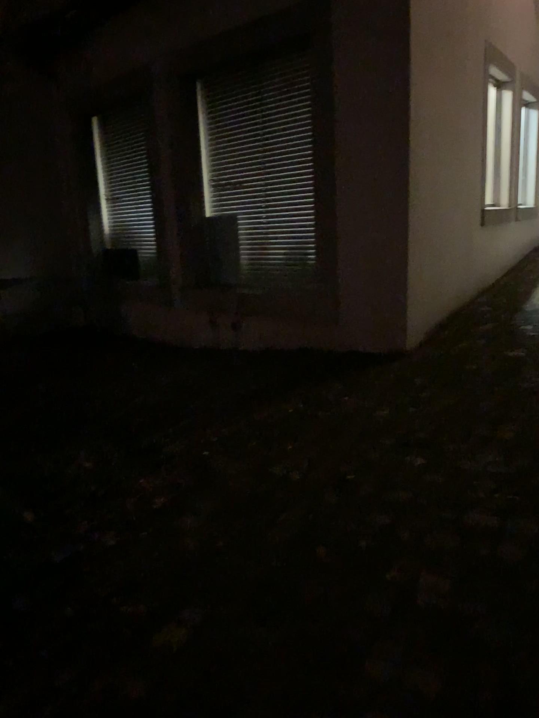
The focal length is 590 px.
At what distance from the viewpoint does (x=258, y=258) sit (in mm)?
4934

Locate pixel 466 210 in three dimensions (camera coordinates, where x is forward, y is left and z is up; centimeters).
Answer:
(469, -156, 111)

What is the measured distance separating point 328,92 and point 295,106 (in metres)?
0.55

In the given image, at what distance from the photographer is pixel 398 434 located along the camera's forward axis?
2.73 metres

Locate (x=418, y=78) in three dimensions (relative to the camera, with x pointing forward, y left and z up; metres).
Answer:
(3.68, -0.93, 1.69)

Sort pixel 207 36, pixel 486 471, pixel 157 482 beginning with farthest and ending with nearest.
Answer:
pixel 207 36, pixel 157 482, pixel 486 471

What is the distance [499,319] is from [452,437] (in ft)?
6.37

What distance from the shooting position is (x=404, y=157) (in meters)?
3.56

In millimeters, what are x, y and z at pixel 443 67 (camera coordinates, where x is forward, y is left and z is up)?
(4027, -1187, 1923)

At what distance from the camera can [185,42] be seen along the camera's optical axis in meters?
4.60

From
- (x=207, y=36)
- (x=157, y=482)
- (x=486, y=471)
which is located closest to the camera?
(x=486, y=471)

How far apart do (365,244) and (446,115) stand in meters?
1.20

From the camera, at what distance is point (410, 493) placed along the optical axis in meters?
2.23

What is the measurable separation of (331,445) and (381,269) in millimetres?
1484

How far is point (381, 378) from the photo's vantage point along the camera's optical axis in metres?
3.45

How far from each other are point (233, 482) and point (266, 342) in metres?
2.11

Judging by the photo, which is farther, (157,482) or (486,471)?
(157,482)

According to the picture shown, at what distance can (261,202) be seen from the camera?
478 centimetres

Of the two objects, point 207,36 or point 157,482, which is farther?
point 207,36

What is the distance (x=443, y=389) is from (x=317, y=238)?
1527 mm

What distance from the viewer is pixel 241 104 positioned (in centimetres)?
468

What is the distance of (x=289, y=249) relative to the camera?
4.59 meters
